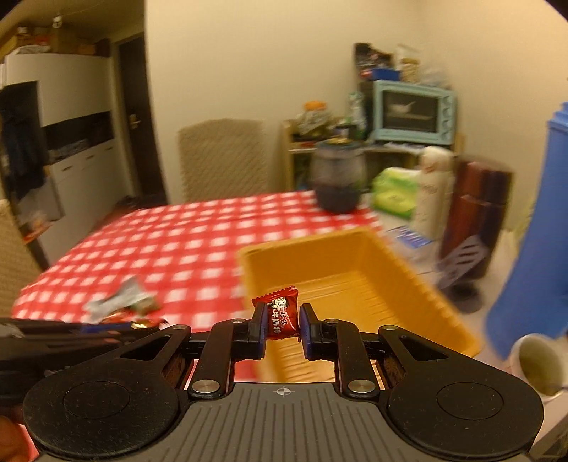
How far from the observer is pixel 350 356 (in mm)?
72

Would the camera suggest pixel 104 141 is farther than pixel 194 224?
Yes

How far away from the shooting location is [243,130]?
1.17 m

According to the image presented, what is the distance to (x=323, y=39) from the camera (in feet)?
3.65

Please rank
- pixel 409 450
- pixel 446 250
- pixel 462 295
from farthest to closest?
1. pixel 446 250
2. pixel 462 295
3. pixel 409 450

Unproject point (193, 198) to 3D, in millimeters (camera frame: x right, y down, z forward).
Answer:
(-450, -237, 1268)

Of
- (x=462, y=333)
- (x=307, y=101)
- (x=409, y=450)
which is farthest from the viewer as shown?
(x=307, y=101)

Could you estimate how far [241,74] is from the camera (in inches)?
47.19

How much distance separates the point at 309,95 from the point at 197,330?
1.34 m

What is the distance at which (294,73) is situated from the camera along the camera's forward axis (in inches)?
47.50

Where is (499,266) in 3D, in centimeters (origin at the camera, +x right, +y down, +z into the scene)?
(42.9, 4.0, 39.5)

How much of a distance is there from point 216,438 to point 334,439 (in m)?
0.02

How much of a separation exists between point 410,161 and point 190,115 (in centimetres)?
117.3

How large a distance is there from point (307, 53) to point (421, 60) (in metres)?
0.61

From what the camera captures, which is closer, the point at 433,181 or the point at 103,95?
the point at 433,181

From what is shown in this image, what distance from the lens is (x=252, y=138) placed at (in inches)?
46.77

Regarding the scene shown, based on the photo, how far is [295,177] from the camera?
46.72 inches

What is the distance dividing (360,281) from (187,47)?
4.884 feet

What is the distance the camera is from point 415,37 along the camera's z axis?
1055mm

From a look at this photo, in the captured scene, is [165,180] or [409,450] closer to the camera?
[409,450]

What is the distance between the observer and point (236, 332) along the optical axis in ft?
0.31

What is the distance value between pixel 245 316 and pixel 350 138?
106.6cm

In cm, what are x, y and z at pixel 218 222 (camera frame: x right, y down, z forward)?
(-14.7, -5.3, 59.6)
